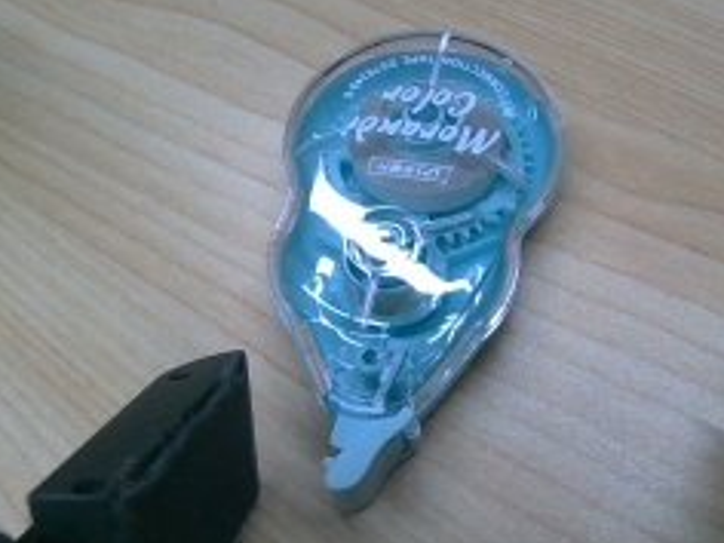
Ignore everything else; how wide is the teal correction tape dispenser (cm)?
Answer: ~4.2 cm
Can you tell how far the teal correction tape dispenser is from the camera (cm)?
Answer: ~11.0 cm
